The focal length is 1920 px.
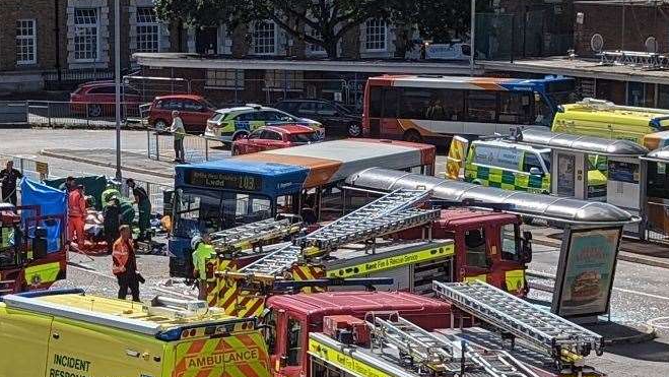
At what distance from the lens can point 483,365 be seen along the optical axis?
70.3 feet

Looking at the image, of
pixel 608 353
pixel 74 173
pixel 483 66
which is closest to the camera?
pixel 608 353

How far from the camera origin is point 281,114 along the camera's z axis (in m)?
61.5

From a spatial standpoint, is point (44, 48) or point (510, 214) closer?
point (510, 214)

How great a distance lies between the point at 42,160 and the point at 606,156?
19.6 meters

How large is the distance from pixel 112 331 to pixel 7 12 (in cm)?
5557

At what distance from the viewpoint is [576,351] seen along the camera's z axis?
22.8 m

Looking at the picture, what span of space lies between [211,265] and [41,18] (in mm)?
48617

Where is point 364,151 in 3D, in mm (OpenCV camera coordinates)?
(684, -822, 43567)

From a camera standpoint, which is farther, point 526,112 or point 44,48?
point 44,48

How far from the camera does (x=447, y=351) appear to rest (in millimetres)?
20948

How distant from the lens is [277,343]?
24742 mm

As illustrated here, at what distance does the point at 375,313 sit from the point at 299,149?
2055 centimetres

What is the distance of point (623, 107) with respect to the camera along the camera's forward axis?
55712 mm

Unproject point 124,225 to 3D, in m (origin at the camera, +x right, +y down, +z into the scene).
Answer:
(-4.67, 0.81, 42.55)

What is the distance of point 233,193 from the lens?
1573 inches

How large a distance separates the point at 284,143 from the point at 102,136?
12350 mm

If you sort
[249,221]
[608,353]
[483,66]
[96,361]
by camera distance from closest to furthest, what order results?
[96,361], [608,353], [249,221], [483,66]

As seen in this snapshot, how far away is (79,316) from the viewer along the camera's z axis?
22.6m

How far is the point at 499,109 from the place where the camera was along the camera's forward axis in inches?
2342

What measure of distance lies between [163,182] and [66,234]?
1329 centimetres

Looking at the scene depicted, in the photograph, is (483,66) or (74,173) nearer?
(74,173)

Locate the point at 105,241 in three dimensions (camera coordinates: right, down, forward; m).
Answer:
(-5.08, 1.17, 42.42)
